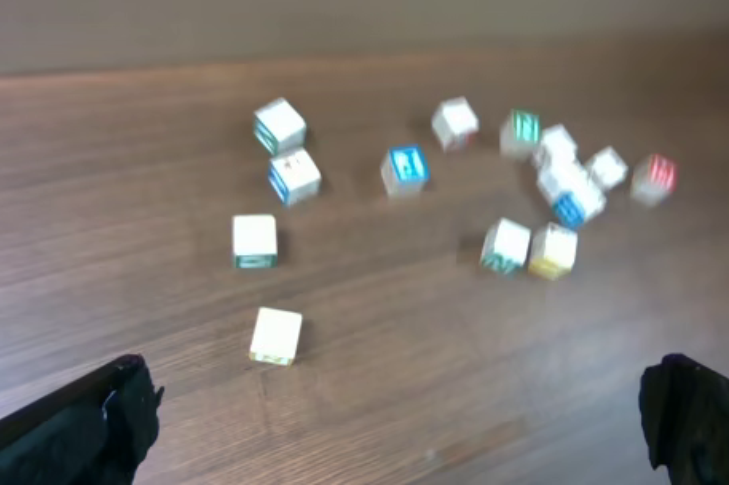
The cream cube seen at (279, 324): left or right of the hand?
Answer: Should be left.
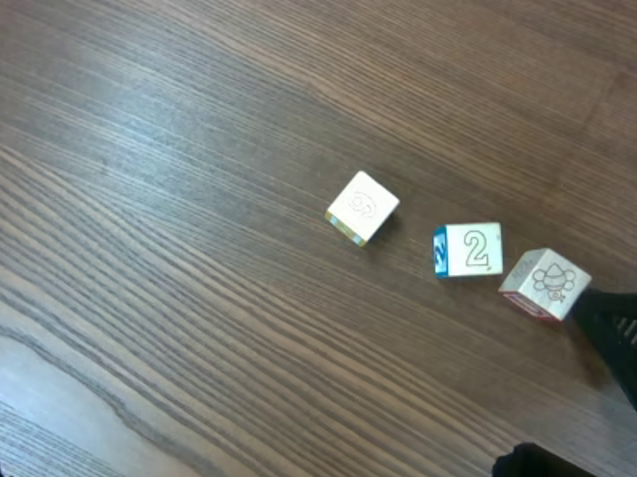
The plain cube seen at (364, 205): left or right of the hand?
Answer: Should be right.
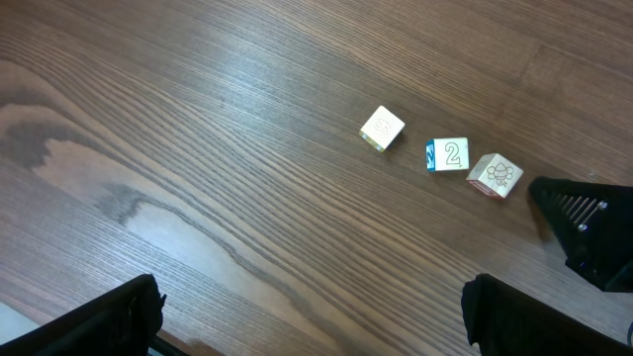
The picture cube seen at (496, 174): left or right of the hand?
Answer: Should be right.
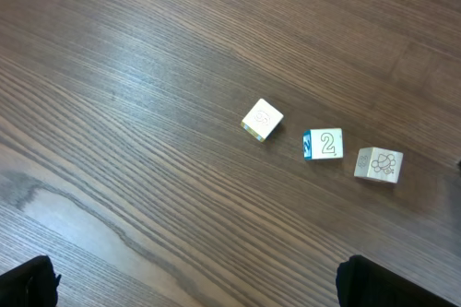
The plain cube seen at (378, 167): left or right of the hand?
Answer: Should be right.
